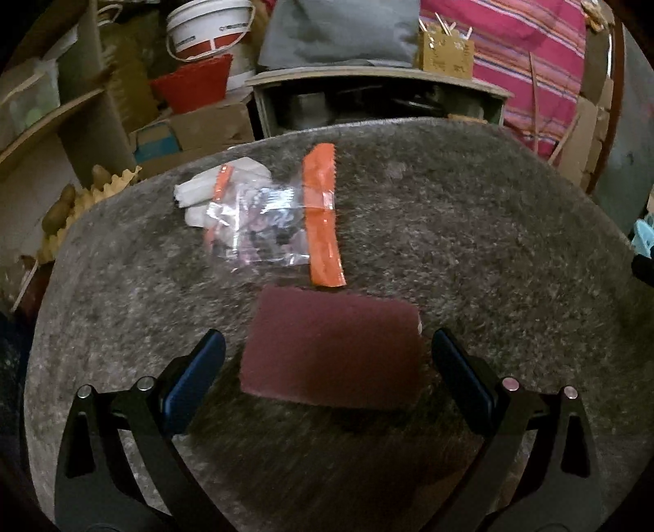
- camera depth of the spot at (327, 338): 0.117 m
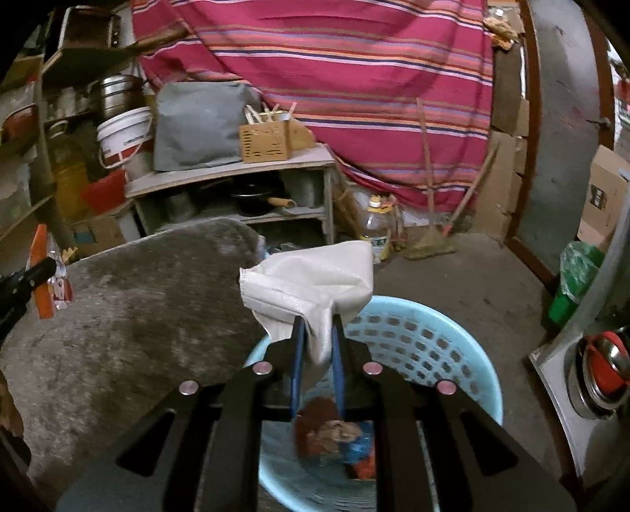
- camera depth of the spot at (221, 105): 0.652 m
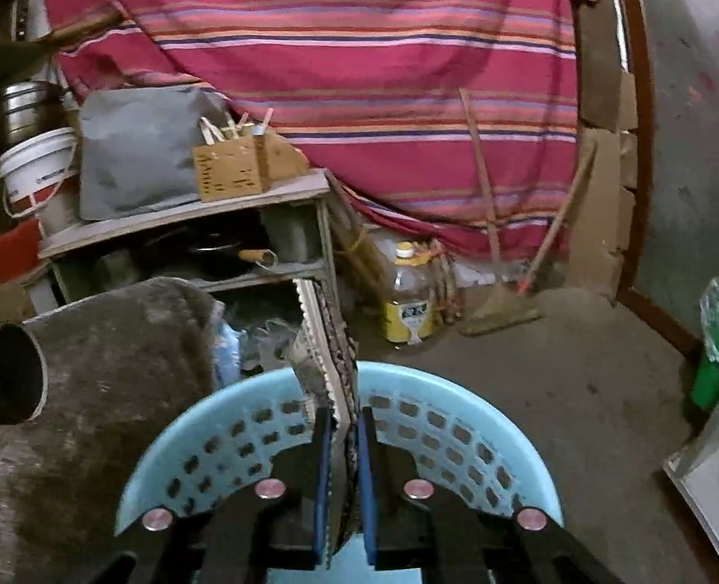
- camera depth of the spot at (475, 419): 0.228 m
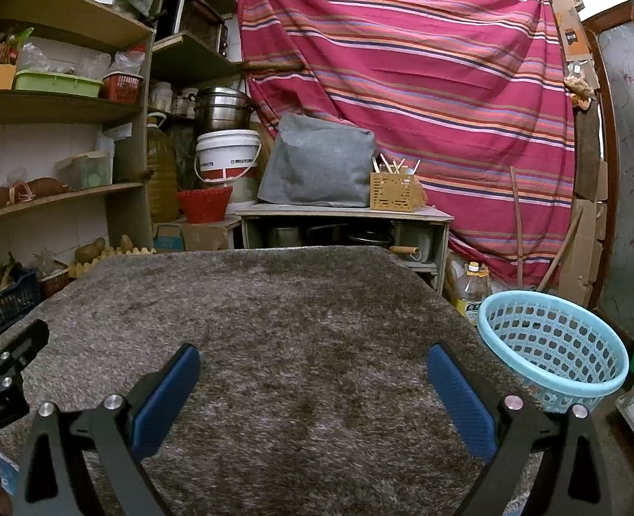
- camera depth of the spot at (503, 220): 1.199 m
